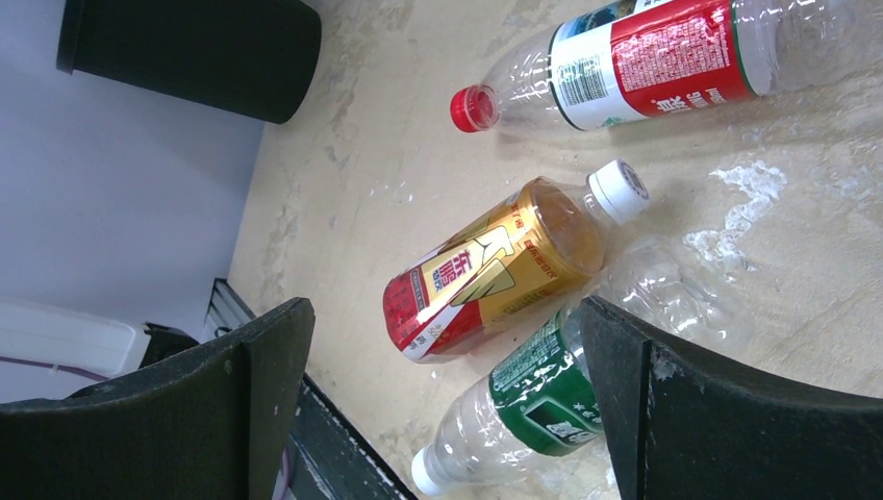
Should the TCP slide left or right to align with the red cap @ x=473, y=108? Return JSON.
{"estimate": "right"}
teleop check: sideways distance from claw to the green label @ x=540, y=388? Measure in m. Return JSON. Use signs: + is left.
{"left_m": -0.045}
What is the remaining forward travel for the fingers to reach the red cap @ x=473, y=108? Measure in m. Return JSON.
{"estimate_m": 0.197}
